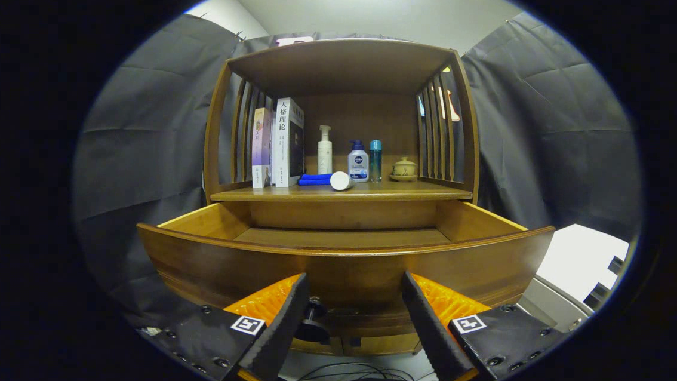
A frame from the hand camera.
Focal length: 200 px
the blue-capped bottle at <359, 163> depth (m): 0.55
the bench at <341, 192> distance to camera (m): 0.35
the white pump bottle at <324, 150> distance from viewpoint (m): 0.56
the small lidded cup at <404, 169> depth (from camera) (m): 0.55
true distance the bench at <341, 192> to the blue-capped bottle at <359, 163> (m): 0.23
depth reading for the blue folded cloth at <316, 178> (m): 0.51
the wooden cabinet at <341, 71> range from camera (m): 0.47
